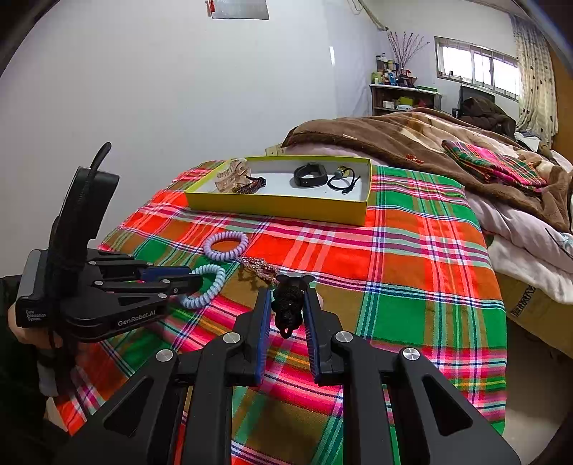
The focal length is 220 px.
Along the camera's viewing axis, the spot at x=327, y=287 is 19.0 cm out.
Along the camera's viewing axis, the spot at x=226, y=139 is 107.5 cm out.
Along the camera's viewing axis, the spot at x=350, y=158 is 34.6 cm out.
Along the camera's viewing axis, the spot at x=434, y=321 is 14.1 cm out.
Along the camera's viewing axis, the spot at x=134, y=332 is 16.9 cm out.
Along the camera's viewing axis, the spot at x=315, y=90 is 134.3 cm out.
